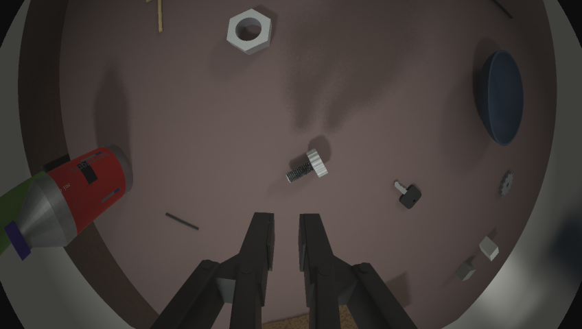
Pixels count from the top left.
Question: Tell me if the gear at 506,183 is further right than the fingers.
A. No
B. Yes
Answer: B.

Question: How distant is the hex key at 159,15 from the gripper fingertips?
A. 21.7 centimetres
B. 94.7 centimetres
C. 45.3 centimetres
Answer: A.

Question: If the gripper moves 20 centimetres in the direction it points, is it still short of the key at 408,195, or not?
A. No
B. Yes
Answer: A.

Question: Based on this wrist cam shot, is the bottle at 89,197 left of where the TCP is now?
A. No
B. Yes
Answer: B.

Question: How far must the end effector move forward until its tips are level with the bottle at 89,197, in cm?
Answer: 0.6 centimetres

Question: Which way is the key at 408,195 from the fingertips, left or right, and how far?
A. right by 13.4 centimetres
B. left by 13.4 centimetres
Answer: A.

